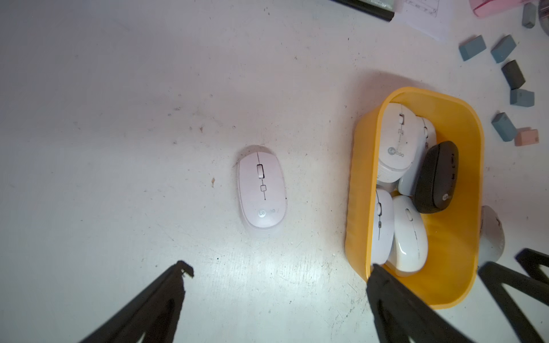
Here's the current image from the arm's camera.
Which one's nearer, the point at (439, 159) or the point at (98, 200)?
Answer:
The point at (98, 200)
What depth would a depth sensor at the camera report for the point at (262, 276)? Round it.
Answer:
Approx. 0.25 m
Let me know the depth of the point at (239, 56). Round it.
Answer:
Approx. 0.25 m
